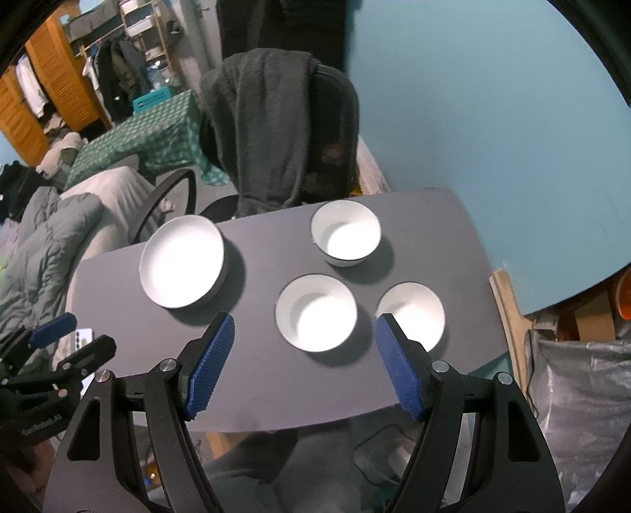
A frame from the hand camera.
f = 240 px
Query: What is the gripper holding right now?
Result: Nothing
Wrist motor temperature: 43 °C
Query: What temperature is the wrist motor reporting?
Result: The wrist motor is reporting 43 °C.
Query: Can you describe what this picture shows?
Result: A gripper with two fingers is over a grey table with four white round dishes on it, in a room with a chair, a bed and hanging clothes.
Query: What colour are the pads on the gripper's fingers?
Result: Blue
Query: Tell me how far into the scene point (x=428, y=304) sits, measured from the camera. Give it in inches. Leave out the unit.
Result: 12.6
